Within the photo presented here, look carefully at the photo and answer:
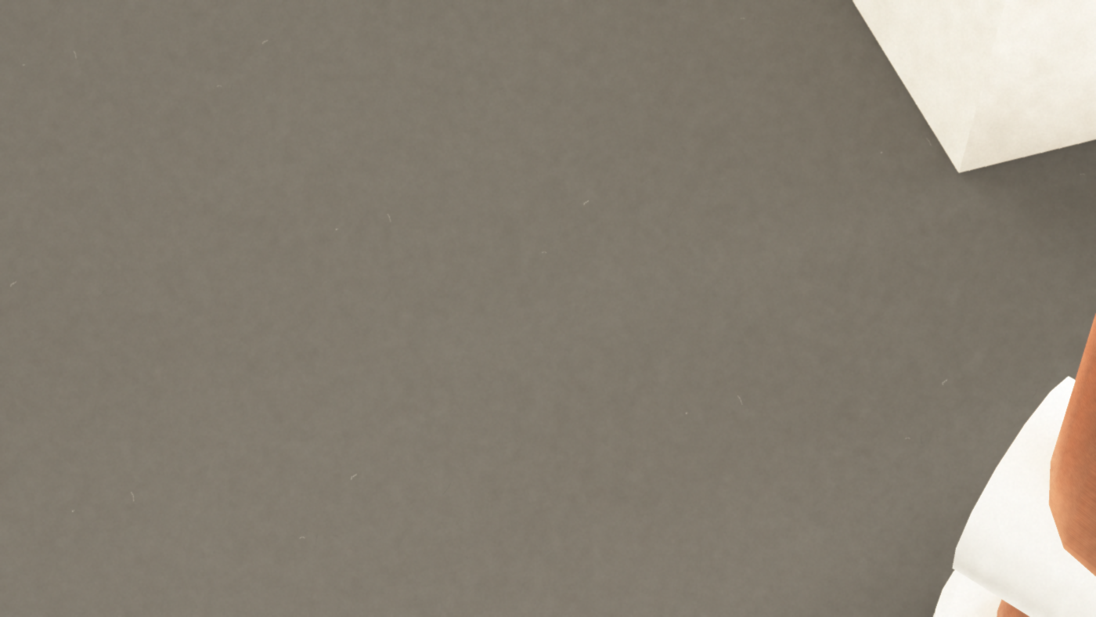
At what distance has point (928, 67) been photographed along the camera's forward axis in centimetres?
89.6

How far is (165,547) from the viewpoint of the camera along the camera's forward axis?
0.768m

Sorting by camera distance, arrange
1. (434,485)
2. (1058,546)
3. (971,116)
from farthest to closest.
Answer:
(971,116) > (434,485) > (1058,546)

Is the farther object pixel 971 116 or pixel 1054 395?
pixel 971 116

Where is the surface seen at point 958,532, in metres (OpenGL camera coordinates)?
(0.144, -0.079, -0.785)

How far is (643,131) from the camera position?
89.9 cm

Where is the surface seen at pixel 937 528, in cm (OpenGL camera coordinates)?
(13.7, -7.7, -78.6)

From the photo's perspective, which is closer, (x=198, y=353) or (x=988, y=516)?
(x=988, y=516)

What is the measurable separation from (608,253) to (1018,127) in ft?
0.562

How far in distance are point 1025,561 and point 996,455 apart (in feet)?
0.512

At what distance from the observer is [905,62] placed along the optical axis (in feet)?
3.003

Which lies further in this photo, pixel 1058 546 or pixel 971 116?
pixel 971 116

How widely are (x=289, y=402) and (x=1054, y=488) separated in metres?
0.293

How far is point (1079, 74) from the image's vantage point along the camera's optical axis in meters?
0.869

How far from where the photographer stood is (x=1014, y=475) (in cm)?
65.1

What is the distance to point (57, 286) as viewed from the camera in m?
0.838

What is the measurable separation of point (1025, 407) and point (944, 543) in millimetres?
70

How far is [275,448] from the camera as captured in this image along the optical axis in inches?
31.34

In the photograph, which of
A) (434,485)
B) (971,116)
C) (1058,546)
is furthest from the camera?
(971,116)

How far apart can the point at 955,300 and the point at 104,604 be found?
0.335m

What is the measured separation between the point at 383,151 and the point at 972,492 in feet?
0.875

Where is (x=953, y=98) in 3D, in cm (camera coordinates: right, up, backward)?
(15.9, 8.3, -88.1)

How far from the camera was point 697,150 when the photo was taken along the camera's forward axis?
894mm
